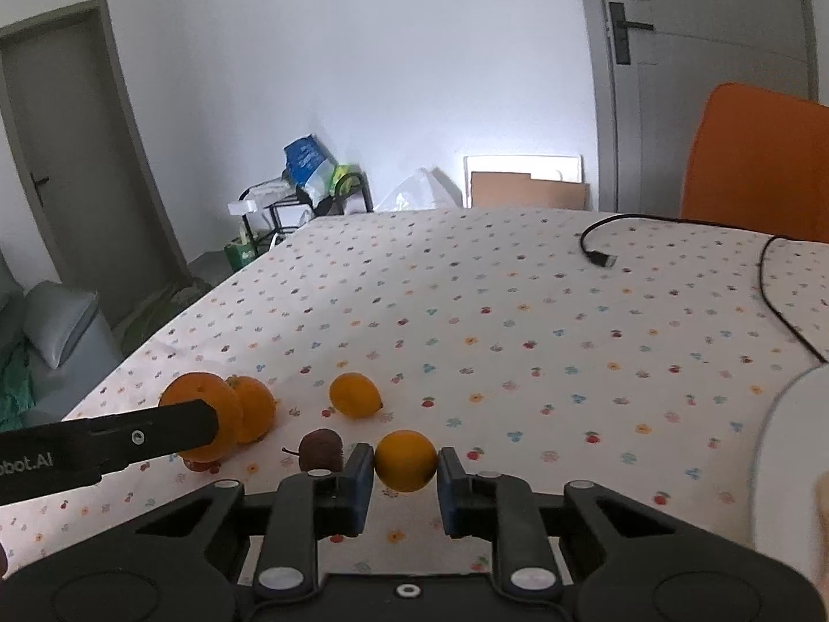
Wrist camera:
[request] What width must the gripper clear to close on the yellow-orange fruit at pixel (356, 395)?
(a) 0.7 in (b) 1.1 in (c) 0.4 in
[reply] b
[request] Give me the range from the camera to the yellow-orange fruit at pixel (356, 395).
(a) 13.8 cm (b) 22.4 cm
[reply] b
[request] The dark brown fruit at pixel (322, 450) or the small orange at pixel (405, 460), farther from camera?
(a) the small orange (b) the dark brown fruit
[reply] b
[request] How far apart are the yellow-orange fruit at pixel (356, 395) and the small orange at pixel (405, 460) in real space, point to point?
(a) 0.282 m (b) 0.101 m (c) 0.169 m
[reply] b
